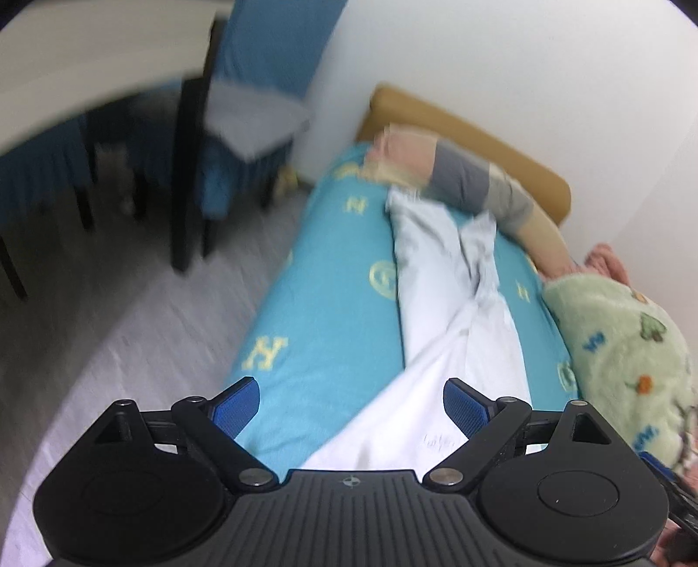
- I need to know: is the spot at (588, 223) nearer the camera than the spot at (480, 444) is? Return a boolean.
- False
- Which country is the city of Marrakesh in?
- Marrakesh is in Morocco.
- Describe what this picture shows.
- A black gripper with blue pads is held over a bed with a turquoise sheet, a white garment and pillows, with a table and blue-covered chairs to the left.
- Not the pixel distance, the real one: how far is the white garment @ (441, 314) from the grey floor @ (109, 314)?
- 790 millimeters
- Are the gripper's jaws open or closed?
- The gripper's jaws are open.
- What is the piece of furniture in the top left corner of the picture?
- A pale-topped table
